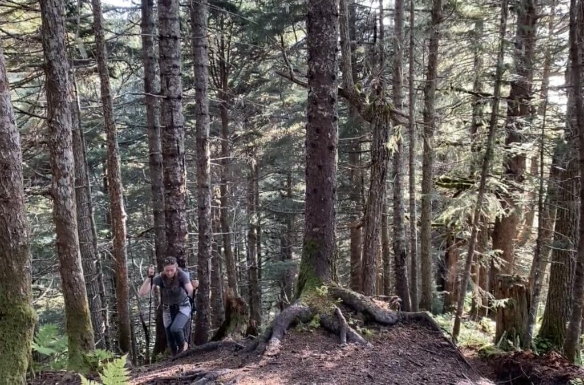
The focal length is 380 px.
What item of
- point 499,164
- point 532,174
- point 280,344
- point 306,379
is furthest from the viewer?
point 499,164

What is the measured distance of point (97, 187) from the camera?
59.5ft

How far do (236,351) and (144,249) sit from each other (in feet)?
60.3

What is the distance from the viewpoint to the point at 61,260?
5.11m

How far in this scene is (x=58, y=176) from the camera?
5031mm

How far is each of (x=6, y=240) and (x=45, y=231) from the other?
41.4ft

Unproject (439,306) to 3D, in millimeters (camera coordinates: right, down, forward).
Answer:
(5093, 3906, 13203)

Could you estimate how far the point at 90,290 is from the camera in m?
9.70

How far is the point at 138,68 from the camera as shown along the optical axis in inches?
397

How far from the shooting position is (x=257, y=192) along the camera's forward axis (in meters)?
17.0

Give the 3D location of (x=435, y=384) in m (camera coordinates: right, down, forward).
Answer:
(1.38, 1.85, 3.70)

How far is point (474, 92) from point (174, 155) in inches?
296

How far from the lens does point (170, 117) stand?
7.44 m

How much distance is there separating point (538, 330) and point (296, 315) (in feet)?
23.9

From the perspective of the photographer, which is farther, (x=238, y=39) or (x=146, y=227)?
(x=146, y=227)

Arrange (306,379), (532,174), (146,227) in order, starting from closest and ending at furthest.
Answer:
(306,379), (532,174), (146,227)

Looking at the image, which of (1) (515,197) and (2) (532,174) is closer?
(2) (532,174)

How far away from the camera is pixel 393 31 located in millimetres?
9547

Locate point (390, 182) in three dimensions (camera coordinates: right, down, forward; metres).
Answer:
(3.08, -0.32, 11.94)

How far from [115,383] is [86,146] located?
12.7m

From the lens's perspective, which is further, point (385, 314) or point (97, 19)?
point (97, 19)

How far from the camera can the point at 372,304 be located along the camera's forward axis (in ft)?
16.4

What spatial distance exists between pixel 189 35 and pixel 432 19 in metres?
7.16
